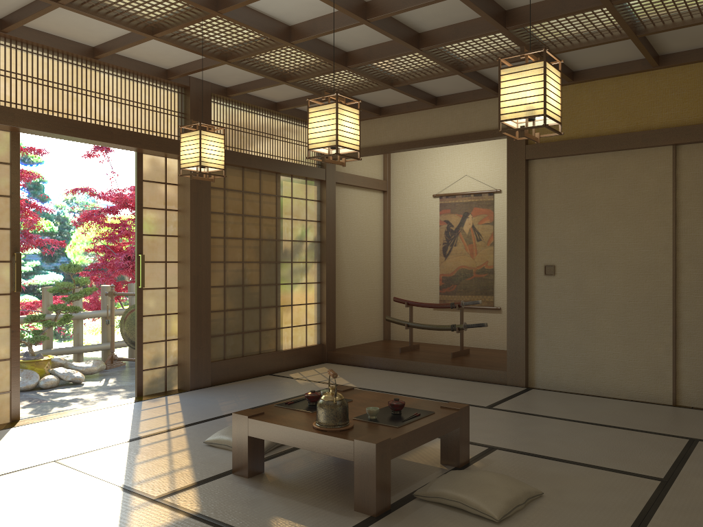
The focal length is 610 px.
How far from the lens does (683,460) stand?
146 inches

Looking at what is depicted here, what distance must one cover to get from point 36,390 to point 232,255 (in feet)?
8.06

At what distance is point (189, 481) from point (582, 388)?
3825mm

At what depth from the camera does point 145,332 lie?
5637 mm

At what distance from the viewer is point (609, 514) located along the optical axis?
9.57 ft

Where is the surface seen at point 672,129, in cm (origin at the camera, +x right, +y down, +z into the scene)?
(272, -114, 516)

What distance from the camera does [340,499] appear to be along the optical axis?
10.2 ft

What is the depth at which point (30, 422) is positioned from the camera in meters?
4.66

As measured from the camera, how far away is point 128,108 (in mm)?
5363

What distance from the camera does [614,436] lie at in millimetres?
4254

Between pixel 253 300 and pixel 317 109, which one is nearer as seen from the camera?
pixel 317 109

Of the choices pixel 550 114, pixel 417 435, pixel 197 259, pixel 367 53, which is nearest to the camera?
pixel 550 114

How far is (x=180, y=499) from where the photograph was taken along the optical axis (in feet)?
10.2

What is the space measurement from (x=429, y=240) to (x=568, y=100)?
292 cm

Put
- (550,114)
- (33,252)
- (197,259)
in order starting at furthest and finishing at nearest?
(33,252) > (197,259) > (550,114)

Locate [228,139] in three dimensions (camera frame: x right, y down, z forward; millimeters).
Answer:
(-1268, -1283, 6302)

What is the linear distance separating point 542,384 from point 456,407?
2623 millimetres

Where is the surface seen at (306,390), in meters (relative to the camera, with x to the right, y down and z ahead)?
(-0.43, 1.21, 5.77)

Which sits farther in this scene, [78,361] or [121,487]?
[78,361]

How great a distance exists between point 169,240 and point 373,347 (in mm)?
3097

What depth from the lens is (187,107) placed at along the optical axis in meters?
5.82

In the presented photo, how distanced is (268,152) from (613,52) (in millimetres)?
3570

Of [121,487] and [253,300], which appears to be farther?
[253,300]
